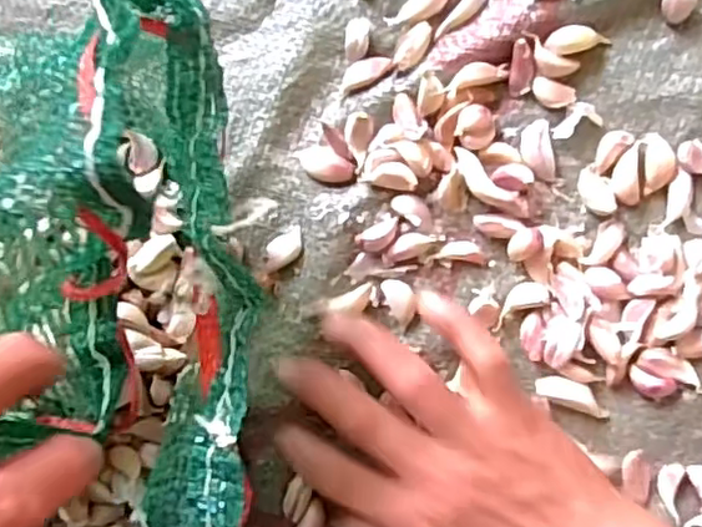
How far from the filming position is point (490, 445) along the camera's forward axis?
318 mm

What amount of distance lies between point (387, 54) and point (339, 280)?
0.358 ft

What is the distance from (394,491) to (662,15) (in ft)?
0.778

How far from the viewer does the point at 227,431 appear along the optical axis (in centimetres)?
25.8

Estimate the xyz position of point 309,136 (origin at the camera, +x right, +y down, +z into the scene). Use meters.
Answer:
(-0.019, -0.061, 0.361)

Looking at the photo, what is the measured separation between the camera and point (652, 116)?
337 millimetres

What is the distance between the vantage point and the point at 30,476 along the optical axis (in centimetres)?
19.7

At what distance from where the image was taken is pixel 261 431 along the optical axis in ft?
1.232

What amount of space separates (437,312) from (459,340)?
0.016m

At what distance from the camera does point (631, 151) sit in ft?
1.097

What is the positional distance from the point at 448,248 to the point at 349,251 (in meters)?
0.046

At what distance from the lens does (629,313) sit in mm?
339

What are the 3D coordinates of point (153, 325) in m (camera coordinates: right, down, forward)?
(-0.094, 0.029, 0.362)

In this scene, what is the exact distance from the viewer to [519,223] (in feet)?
1.120

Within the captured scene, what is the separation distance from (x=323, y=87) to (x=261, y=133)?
0.037 m

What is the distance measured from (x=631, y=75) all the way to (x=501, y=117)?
0.060 metres

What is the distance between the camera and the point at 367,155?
0.348m

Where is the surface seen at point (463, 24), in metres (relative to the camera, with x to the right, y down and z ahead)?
(0.052, -0.110, 0.344)
